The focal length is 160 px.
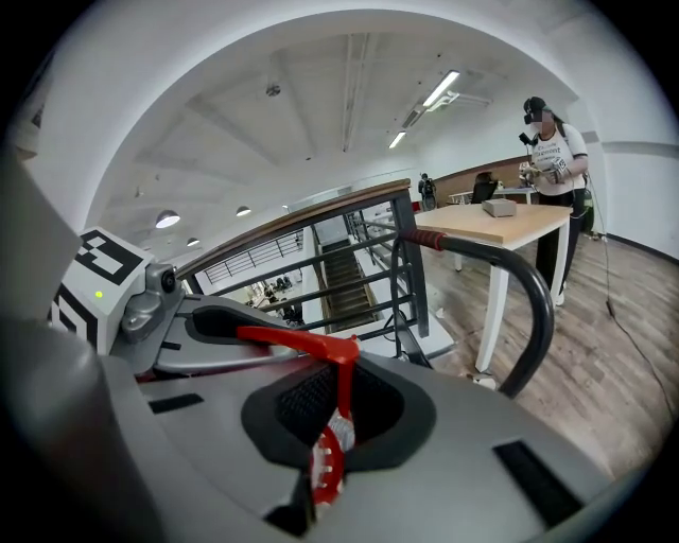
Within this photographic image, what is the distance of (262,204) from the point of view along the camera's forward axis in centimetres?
596.7

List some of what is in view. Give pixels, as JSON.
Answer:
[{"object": "person", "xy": [551, 138]}]

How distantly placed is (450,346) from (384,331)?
0.431 meters

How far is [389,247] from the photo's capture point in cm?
119.1

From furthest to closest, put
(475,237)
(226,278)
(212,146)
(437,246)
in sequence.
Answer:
(226,278) > (212,146) > (475,237) > (437,246)

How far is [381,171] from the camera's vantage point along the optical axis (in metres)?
5.618

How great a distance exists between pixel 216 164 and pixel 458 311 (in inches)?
242.06

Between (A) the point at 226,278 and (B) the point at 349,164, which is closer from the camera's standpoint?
(B) the point at 349,164

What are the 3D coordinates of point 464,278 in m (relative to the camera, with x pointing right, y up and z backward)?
(1.358, -0.047, -1.501)

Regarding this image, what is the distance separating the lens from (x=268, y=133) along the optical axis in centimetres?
316.2

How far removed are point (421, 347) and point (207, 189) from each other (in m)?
6.899

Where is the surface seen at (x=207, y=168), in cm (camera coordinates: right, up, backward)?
(-380.1, 304.2, -330.4)

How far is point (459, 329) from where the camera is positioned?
95.9 cm

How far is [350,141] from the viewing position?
444.0 centimetres

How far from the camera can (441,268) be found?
1.879m

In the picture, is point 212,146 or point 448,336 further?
point 212,146

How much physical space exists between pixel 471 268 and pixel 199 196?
762.1cm

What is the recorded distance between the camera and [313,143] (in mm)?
4394
